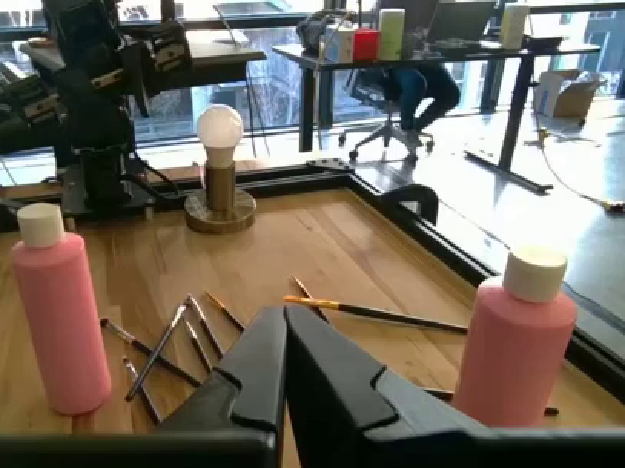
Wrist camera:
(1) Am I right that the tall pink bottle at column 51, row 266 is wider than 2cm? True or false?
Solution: True.
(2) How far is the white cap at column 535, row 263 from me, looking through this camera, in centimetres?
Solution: 24.9
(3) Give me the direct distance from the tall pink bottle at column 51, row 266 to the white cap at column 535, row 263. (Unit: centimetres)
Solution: 28.0
